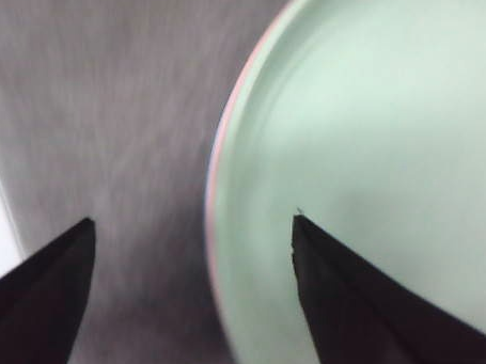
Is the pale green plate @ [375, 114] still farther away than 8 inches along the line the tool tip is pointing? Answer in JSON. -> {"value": false}
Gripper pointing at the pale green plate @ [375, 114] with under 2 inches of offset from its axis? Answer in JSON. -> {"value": false}
